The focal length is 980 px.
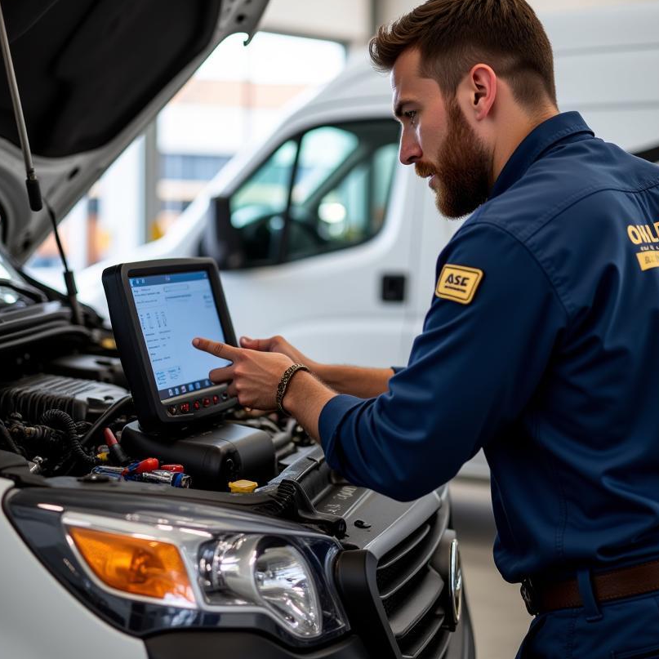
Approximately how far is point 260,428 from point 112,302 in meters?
0.60

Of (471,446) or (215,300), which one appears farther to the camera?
(215,300)

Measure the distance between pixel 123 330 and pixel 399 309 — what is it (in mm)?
2624

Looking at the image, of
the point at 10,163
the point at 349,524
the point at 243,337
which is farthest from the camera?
the point at 10,163

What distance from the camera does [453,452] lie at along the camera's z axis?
1478 millimetres

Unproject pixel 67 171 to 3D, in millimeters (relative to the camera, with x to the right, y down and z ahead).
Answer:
(-853, -513, 3204)

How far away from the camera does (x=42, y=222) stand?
10.9 ft

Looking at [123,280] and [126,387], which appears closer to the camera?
[123,280]

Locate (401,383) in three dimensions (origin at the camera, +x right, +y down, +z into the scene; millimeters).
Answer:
(111, 83, 1513)

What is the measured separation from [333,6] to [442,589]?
294 inches

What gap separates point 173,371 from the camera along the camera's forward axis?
2021 mm

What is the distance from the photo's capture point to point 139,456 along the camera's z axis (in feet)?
6.58

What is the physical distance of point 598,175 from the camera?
5.11 ft

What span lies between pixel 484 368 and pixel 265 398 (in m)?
0.52

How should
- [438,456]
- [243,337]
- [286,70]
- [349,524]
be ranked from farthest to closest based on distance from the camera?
1. [286,70]
2. [243,337]
3. [349,524]
4. [438,456]

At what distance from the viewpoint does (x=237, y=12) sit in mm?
2876

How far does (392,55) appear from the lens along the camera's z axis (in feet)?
5.90

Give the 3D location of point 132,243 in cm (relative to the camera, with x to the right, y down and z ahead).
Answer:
(-177, -77, 883)

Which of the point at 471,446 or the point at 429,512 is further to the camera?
the point at 429,512

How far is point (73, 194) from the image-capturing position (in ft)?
10.9

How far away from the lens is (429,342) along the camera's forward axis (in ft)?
4.95

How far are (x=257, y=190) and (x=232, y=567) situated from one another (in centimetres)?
332

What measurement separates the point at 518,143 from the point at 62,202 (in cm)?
205
